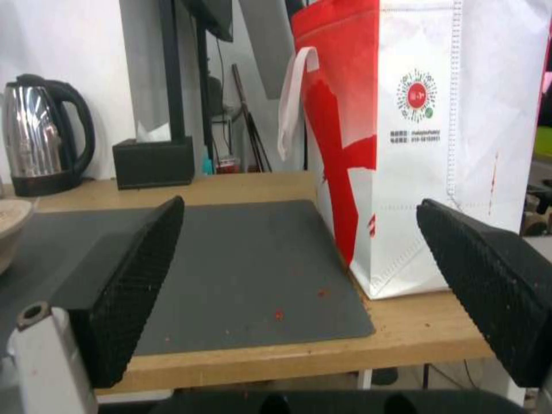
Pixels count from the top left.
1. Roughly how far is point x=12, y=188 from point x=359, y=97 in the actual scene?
approximately 94.1 cm
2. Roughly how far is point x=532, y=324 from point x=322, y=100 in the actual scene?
approximately 32.6 cm
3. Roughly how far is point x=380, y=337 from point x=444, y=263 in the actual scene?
approximately 23.0 cm
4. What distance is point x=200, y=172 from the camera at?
approximately 127.5 cm
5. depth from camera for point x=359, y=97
approximately 32.8 cm
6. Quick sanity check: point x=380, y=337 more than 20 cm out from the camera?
yes
